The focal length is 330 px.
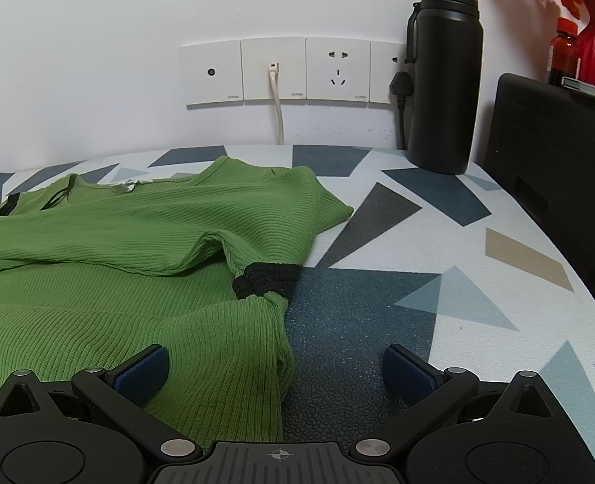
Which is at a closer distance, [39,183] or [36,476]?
[36,476]

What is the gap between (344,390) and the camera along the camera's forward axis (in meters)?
0.137

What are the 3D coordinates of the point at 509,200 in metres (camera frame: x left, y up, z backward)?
(-0.242, 0.051, -0.317)

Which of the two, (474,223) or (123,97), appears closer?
(474,223)

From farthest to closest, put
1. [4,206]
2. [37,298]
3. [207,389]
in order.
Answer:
[4,206] > [37,298] > [207,389]

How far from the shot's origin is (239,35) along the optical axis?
0.377 meters

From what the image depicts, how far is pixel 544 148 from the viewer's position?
10.89 inches

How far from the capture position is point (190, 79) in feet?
1.334

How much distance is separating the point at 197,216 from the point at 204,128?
10.51 inches

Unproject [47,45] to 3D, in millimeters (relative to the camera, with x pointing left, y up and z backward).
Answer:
(403, 344, -354)

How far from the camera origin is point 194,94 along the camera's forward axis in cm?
41.9

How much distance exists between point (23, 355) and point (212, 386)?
96mm

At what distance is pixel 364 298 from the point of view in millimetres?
189

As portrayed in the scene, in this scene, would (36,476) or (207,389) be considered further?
(207,389)

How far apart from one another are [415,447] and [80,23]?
602 millimetres

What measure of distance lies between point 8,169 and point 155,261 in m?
0.588

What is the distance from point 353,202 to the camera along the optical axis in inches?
11.49

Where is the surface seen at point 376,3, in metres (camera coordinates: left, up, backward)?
(-0.110, 0.320, -0.346)

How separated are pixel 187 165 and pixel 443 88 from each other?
319mm

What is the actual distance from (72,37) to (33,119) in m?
0.174

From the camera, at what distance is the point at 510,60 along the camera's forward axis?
365mm

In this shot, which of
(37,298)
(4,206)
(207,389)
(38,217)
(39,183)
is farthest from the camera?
(39,183)

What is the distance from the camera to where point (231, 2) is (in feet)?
1.151
